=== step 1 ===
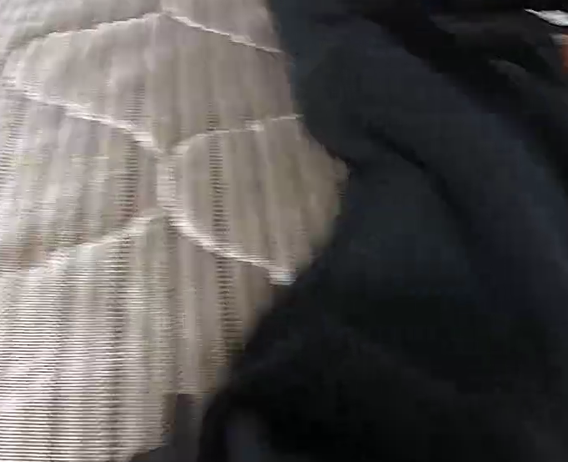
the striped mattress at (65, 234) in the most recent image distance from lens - 15 cm
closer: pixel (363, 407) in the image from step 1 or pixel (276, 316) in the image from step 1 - pixel (363, 407) in the image from step 1
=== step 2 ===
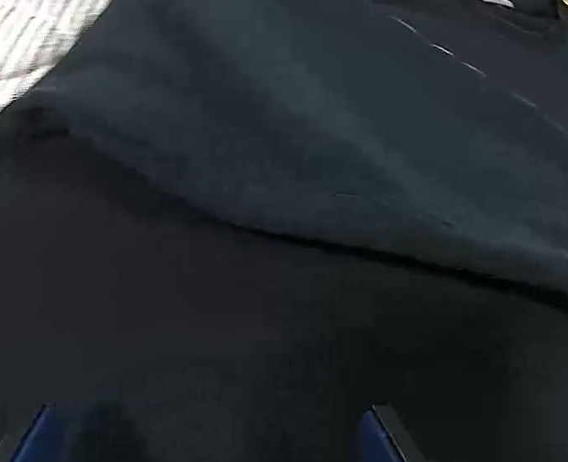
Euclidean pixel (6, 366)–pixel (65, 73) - 12 cm
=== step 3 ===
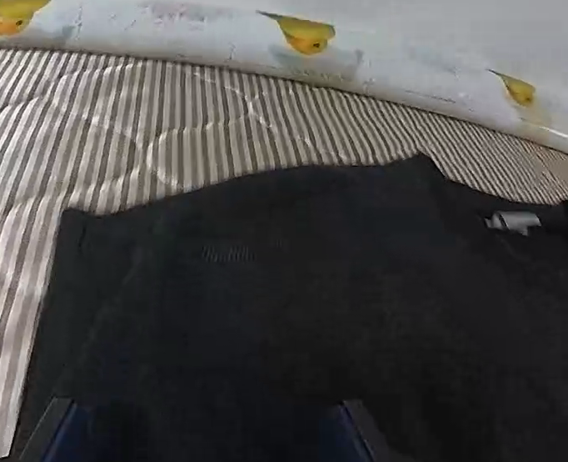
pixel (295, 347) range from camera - 21 cm
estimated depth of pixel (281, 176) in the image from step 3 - 29 cm
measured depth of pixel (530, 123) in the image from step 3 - 48 cm
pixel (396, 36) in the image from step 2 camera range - 30 cm
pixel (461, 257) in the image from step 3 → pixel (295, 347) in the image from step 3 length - 13 cm
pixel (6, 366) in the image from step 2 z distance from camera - 13 cm
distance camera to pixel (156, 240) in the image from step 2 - 17 cm
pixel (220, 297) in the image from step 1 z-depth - 15 cm
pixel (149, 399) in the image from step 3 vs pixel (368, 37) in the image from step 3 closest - pixel (149, 399) in the image from step 3
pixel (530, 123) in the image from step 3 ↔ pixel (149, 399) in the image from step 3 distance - 47 cm
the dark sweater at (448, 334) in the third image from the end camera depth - 14 cm
